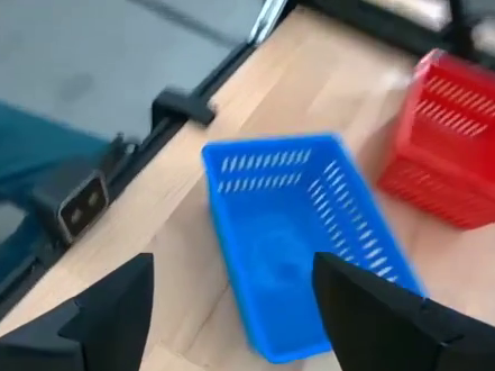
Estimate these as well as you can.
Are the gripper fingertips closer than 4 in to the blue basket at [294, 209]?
No.
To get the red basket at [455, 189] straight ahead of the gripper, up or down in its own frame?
Down.
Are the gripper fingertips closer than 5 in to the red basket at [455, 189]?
No.
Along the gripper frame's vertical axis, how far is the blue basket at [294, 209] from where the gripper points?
Down: 2.2 in.
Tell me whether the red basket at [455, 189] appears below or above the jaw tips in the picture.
Above.
